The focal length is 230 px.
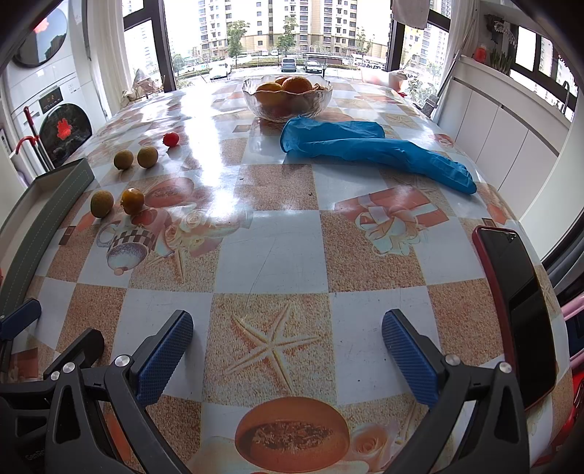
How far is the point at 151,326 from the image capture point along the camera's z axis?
4.34 inches

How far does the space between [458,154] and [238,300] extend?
1.137ft

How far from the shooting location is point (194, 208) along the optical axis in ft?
0.546

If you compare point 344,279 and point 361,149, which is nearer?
point 344,279

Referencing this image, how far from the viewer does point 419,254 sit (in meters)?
0.139

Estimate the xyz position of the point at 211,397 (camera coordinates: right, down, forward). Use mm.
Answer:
(-37, 74, 89)

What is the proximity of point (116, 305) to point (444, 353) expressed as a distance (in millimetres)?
210

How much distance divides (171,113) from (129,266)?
0.354m

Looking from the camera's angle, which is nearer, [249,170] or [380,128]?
[249,170]

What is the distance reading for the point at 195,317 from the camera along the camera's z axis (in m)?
0.115

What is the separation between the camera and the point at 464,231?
152mm

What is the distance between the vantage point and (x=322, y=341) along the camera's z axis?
0.354ft

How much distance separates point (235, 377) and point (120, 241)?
0.461 ft

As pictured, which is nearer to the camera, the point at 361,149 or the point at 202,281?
the point at 202,281

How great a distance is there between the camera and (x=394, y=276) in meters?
0.130

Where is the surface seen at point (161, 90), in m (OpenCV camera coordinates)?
(-0.934, -1.195, 1.169)

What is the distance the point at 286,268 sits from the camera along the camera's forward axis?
0.134 metres

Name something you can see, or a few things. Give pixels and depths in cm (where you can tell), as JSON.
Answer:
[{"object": "blue plastic bag", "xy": [372, 149], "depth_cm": 18.9}, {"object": "orange", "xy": [133, 201], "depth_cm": 15.6}, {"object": "red-cased phone", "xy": [518, 310]}, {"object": "green fruit", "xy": [102, 204], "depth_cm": 15.6}]
